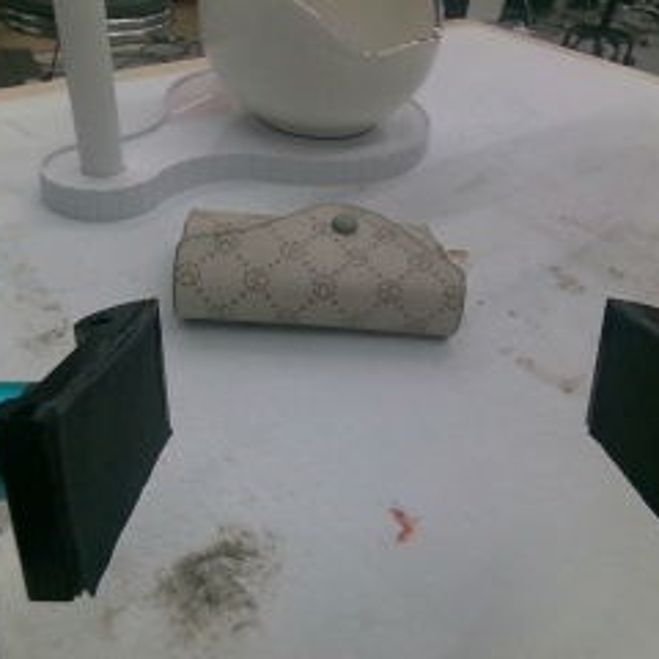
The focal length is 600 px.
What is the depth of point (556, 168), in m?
0.394
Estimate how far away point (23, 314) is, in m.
0.224
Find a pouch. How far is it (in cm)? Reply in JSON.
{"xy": [322, 270], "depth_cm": 22.1}
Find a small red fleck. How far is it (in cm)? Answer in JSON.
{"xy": [405, 525], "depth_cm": 17.3}
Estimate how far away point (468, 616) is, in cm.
15.4
